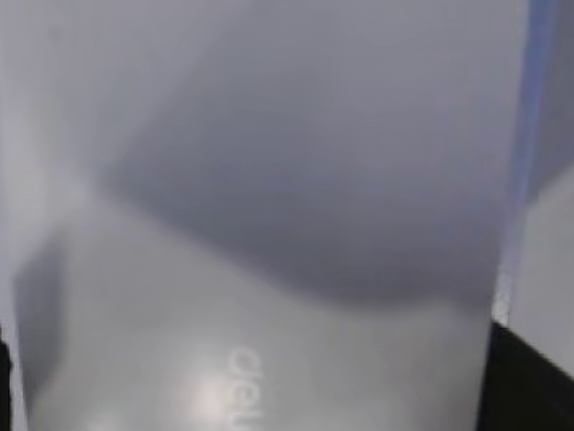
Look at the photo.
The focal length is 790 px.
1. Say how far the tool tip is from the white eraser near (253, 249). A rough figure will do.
3 cm
